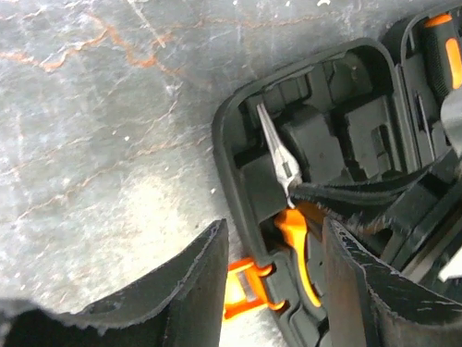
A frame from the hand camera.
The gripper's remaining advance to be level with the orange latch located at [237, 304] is 1.2 in.
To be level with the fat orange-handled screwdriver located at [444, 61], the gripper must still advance 7.5 in.
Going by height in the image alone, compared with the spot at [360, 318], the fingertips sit higher.
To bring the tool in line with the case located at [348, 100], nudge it right.
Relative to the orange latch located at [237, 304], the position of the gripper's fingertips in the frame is higher.
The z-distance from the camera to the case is 11.7 in.
